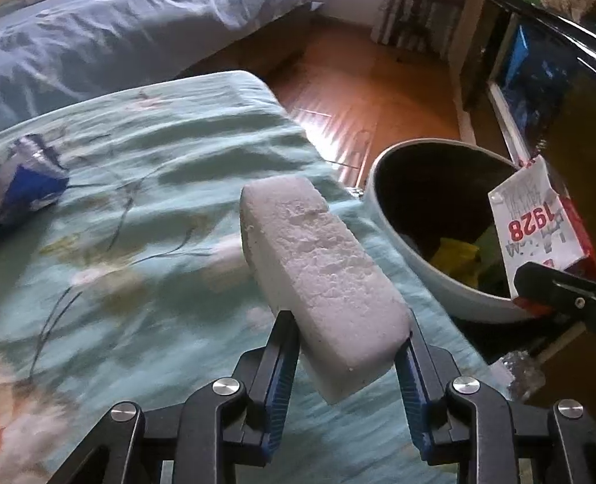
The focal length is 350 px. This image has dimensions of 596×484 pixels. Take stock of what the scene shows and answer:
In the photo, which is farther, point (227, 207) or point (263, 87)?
point (263, 87)

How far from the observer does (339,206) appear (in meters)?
0.224

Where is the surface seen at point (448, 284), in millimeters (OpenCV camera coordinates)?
(94, 28, 208)

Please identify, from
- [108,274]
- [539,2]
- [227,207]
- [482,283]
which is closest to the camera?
[108,274]

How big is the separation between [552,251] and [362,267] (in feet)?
0.378

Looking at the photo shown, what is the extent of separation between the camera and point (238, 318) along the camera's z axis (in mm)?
170

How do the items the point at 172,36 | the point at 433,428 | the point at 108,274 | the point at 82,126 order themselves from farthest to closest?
the point at 172,36, the point at 82,126, the point at 108,274, the point at 433,428

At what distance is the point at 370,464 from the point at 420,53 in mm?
2403

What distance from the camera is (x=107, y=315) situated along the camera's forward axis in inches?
6.39

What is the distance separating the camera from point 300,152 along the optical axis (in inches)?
10.32

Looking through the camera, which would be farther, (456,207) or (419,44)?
(419,44)

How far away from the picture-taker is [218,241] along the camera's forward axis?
0.198 meters

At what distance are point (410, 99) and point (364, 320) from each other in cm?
159.5

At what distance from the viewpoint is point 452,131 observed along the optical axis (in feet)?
4.287

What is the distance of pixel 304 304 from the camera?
10.1 centimetres

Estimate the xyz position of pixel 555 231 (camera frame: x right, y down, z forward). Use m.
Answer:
(0.133, -0.005, 0.149)

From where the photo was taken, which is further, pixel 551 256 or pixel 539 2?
pixel 539 2

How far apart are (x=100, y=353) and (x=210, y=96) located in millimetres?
254

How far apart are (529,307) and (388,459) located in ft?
0.354

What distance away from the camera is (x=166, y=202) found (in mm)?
217

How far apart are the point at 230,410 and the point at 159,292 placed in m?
0.112

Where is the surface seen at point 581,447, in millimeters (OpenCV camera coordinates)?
(56, 44, 46)

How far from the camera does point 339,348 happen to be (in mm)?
92
